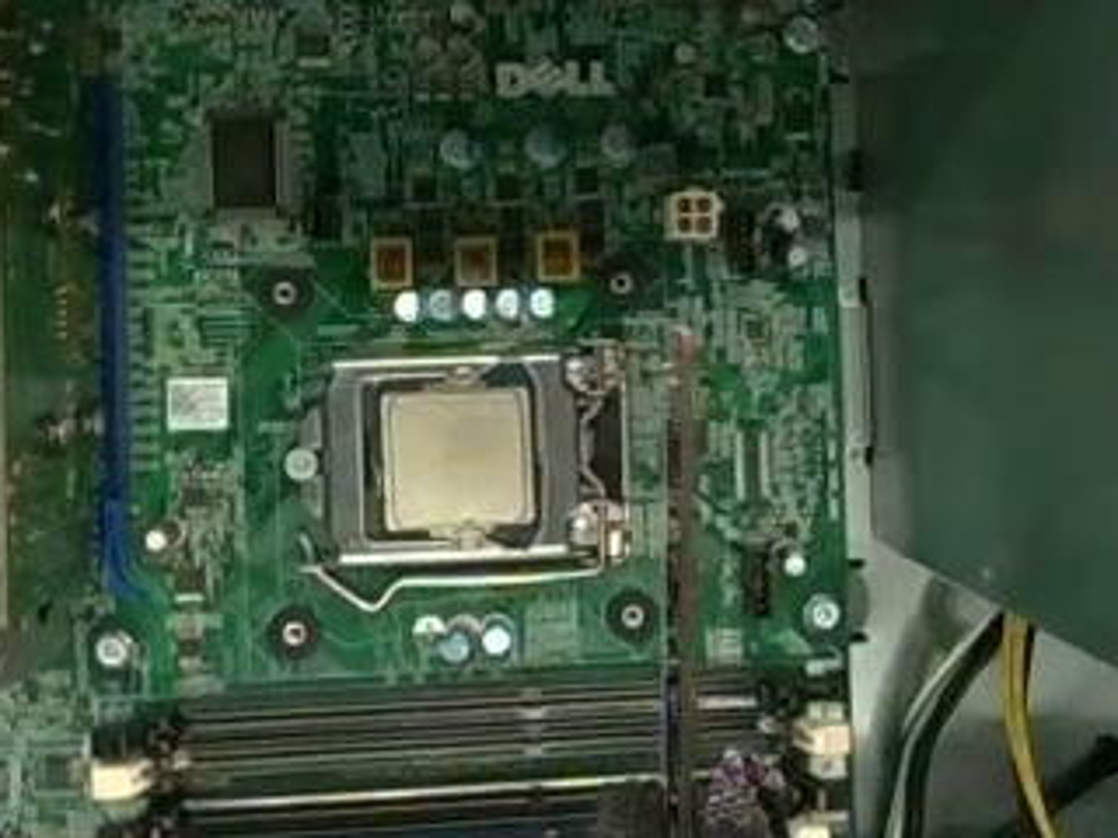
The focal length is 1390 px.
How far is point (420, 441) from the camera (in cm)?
30.3
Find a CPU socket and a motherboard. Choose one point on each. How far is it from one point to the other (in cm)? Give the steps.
CPU socket: pixel (469, 469), depth ~ 30.4 cm
Motherboard: pixel (284, 403), depth ~ 30.6 cm
Offset across the image ~ 4.4 cm
Depth offset = 30.6 - 30.4 = 0.2 cm
Total distance = sqrt(offset across the image**2 + depth offset**2) = sqrt(4.4**2 + 0.2**2) = 4.4 cm
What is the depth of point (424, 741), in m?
0.304
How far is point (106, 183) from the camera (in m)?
0.295
